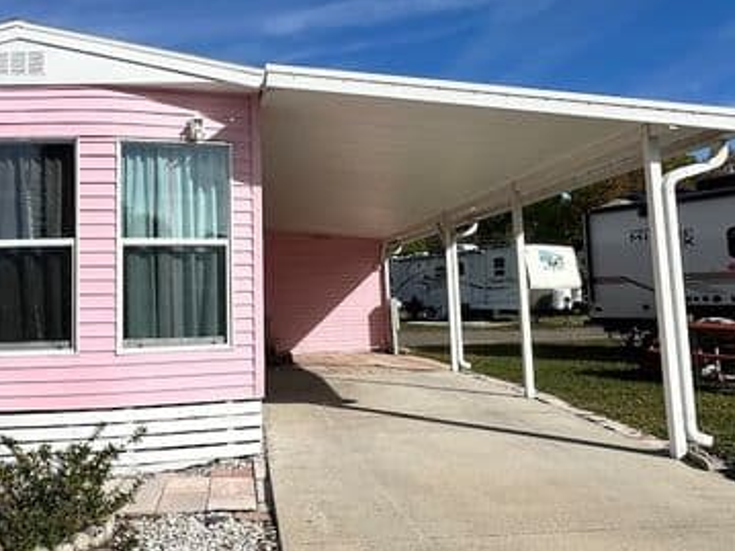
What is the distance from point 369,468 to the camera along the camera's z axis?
5.90m

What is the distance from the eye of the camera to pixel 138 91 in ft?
18.8

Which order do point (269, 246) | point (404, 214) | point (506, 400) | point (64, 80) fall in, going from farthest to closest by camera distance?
point (269, 246) > point (404, 214) > point (506, 400) > point (64, 80)

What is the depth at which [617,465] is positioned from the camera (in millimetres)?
6100

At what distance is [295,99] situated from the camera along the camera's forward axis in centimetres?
604

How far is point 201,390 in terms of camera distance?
19.3 ft

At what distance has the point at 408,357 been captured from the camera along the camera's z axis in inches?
590

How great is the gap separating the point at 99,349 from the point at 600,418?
4976mm

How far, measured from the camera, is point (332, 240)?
1573 centimetres

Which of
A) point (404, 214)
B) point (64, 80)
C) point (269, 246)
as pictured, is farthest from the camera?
point (269, 246)

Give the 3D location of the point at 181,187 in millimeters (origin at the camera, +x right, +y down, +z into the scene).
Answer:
(-1461, -687, 5878)

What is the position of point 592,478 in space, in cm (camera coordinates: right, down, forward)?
(148, 137, 572)

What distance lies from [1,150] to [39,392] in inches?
72.3

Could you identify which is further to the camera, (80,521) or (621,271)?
(621,271)

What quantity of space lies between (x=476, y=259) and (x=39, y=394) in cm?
2716

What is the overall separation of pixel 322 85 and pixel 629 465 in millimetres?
3572

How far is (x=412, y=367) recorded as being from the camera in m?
13.1

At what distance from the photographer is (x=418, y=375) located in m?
11.8

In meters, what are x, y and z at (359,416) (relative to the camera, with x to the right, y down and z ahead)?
(-0.13, 1.41, 8.04)

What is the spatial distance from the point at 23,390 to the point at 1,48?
2.56 meters

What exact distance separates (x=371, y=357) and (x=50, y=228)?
965 centimetres

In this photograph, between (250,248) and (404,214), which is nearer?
(250,248)

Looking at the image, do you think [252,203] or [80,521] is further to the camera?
[252,203]
